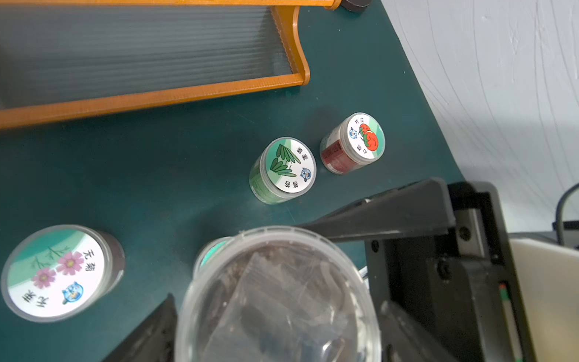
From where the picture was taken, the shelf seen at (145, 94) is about 36 cm away.
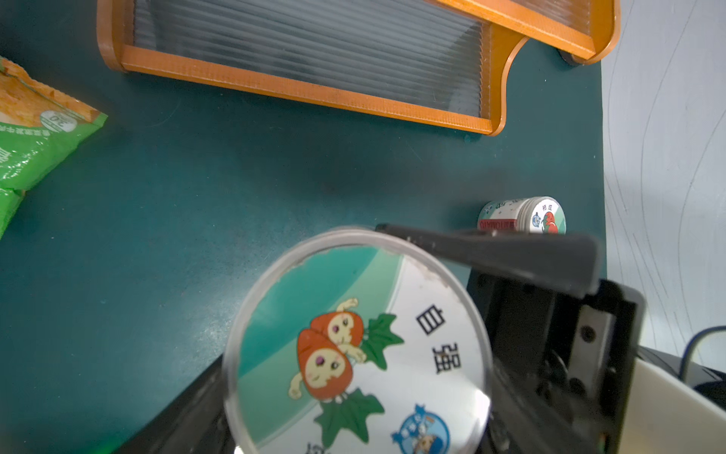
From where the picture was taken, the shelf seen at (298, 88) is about 30 cm away.
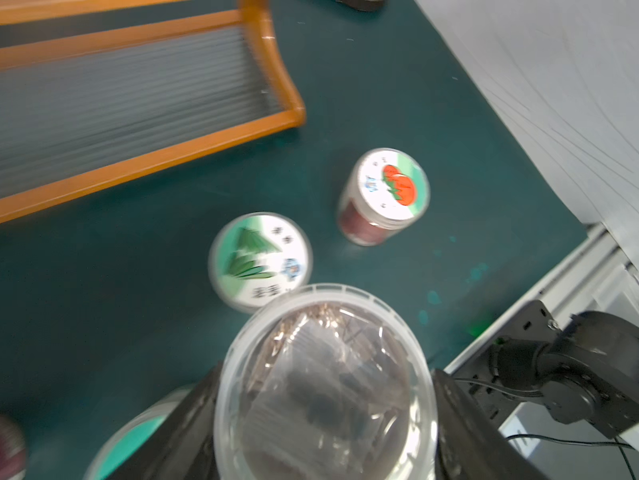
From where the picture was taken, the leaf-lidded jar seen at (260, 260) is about 23 cm away.
